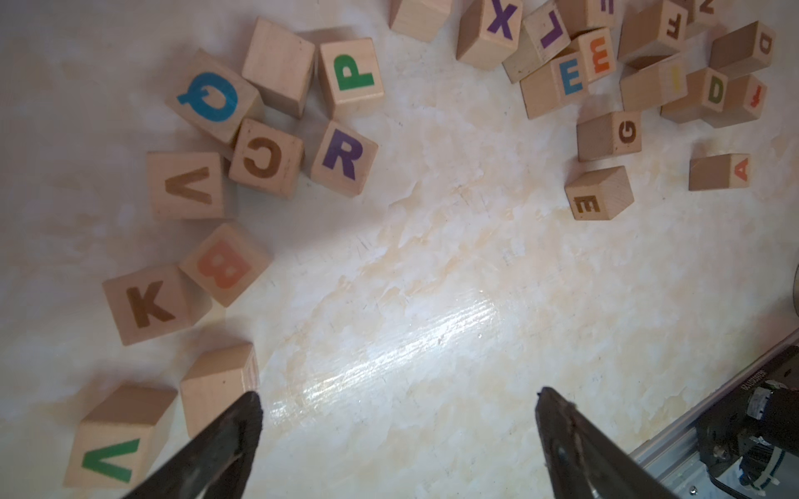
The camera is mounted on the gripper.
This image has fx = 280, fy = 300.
**Estimate the distance between the fingertips and the orange letter at pixel x=223, y=265. I need it in mm. Tell me briefly.**
Around 103 mm, I'd say.

